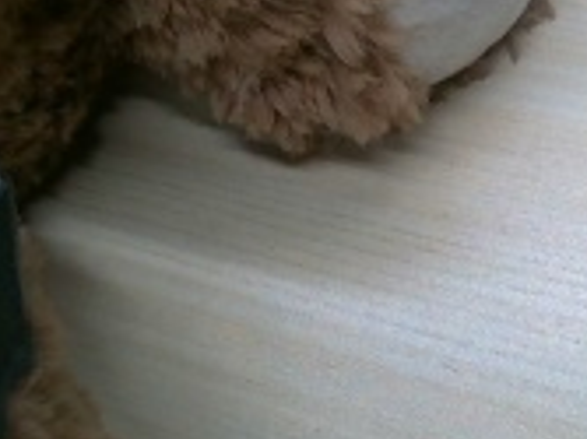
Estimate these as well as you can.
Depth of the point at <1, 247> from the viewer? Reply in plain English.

Around 80 millimeters.

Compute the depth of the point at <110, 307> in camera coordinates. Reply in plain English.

Depth: 137 millimeters.

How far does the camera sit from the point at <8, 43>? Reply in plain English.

I'd estimate 115 millimeters.

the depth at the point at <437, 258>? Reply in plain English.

129 millimeters from the camera.

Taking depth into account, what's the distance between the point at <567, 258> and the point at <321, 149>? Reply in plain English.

That's roughly 49 millimeters.

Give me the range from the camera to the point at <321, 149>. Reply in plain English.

146 millimeters, roughly.

